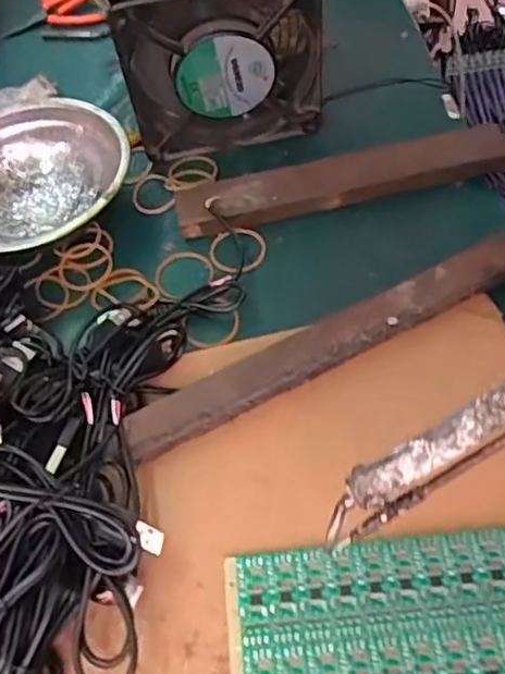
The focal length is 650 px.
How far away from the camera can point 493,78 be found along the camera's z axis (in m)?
0.96

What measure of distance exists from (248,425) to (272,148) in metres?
0.20

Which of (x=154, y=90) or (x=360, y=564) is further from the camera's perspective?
(x=154, y=90)

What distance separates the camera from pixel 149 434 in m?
0.31

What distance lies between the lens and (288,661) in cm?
27.4

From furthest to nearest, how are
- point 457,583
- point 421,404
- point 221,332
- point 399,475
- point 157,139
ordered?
1. point 157,139
2. point 221,332
3. point 421,404
4. point 457,583
5. point 399,475

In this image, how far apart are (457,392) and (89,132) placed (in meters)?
0.28

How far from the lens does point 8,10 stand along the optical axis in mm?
686

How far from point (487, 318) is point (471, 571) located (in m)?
0.12

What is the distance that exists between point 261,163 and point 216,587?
0.856 ft

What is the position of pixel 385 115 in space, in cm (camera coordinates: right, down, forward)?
(9.2, -15.2, 43.2)

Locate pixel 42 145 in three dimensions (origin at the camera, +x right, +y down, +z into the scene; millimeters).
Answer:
(-141, -129, 419)

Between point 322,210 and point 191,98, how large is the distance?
0.351ft

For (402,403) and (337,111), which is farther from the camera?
(337,111)

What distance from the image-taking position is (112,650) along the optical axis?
0.28 metres

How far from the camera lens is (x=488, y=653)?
270 mm

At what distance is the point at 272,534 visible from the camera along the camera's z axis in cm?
29.7

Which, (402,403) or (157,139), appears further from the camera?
(157,139)

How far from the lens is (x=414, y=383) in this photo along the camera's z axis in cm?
32.8

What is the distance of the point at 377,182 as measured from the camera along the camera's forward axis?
386 mm

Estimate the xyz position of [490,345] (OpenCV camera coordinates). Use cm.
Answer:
(11.8, 0.3, 33.4)

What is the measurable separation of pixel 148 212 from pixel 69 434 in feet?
0.52

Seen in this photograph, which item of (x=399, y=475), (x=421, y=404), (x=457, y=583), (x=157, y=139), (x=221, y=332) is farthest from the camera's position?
(x=157, y=139)
